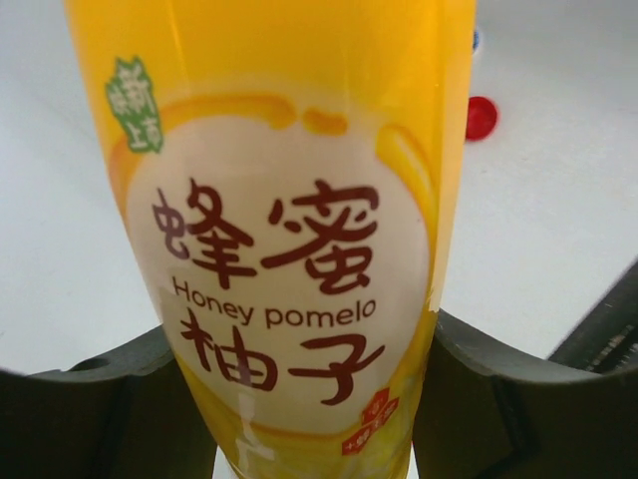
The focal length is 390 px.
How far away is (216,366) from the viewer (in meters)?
0.071

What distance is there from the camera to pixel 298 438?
0.250 feet

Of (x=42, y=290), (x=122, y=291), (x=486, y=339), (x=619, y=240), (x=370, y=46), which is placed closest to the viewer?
(x=370, y=46)

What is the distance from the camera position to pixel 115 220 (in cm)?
42.4

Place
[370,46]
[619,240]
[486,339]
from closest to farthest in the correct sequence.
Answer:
[370,46] < [486,339] < [619,240]

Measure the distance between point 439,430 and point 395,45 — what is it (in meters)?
0.081

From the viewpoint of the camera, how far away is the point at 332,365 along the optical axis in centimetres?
6.6

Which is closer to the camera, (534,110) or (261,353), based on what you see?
(261,353)

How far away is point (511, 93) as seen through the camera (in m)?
0.286

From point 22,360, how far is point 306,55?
2.010 ft

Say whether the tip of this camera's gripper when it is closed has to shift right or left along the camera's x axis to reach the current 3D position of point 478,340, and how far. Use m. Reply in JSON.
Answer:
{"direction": "right", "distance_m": 0.038}

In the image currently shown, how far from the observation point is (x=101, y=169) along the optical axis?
425 mm

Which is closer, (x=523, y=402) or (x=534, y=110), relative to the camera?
(x=523, y=402)

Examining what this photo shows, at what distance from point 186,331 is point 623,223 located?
310 millimetres

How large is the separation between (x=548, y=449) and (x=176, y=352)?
2.56 inches

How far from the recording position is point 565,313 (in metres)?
0.286

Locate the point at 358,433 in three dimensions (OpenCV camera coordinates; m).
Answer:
(0.007, 0.038, 0.078)

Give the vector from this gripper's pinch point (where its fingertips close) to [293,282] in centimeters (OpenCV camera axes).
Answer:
(-0.2, -1.2, -9.1)

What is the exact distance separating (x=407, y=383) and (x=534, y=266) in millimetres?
251

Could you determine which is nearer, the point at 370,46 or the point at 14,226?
the point at 370,46

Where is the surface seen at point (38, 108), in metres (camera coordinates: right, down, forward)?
(-0.332, -0.157, 0.451)

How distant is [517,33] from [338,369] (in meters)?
0.310

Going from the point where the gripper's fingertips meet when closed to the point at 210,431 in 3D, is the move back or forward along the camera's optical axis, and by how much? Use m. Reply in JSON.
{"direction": "back", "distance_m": 0.058}

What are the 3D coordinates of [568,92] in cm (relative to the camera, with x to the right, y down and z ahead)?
(17.5, -10.7, 27.4)

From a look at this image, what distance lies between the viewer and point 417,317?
7.4 cm

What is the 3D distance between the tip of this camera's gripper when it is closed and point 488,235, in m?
0.200

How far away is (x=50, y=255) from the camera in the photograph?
0.462 metres
